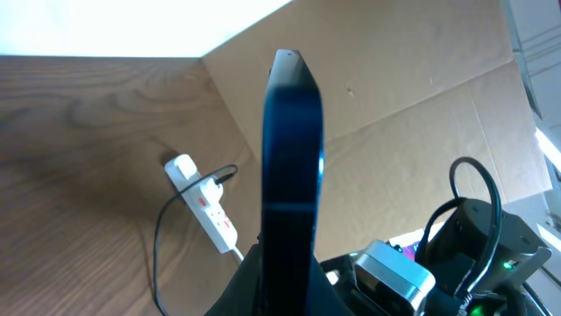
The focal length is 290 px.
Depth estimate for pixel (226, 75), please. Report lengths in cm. I'd estimate 89.3 centimetres.
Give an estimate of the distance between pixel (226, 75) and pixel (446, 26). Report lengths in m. That's roughly 0.629 metres.
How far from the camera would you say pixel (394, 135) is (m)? Roughly 0.864 metres from the viewpoint.
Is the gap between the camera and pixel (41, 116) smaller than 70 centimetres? yes
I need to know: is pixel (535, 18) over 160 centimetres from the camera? yes
